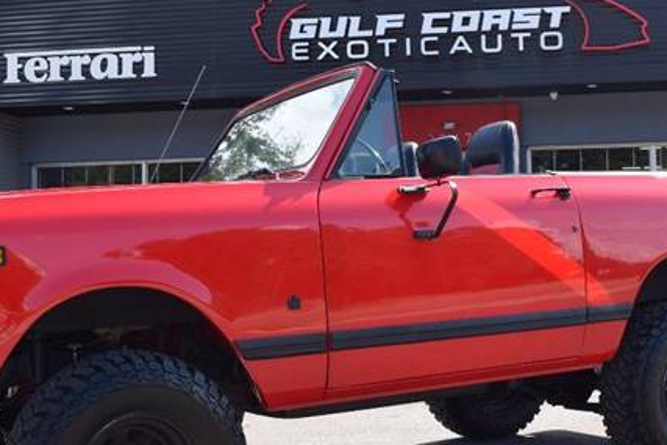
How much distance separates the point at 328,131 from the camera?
14.3ft

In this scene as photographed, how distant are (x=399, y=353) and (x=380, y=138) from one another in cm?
100

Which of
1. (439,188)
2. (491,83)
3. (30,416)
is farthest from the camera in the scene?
(491,83)

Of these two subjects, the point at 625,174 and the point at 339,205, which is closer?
the point at 339,205

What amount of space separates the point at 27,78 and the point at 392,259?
441 inches

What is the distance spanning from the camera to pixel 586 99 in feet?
46.0

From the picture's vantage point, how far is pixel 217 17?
1376 cm

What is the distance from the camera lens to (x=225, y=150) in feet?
17.6

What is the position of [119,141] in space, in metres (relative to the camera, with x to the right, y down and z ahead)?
(-3.23, -1.23, 15.04)

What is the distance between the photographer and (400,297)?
4.17 meters

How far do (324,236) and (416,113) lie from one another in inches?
400

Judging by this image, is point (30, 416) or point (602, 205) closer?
point (30, 416)

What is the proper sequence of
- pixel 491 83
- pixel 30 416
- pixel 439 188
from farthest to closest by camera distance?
pixel 491 83, pixel 439 188, pixel 30 416

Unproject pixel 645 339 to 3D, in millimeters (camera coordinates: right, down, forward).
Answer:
(1561, 585, 4771)

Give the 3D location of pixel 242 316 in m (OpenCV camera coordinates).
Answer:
(-0.36, 0.37, 3.91)

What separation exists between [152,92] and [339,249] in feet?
33.7

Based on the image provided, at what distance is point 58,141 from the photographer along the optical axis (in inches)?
599

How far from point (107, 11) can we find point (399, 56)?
4200 millimetres

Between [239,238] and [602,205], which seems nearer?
[239,238]

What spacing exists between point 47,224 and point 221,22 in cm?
1046

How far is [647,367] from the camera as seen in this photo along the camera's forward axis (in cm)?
469

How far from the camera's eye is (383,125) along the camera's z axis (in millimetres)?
4502

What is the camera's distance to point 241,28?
13.7 meters
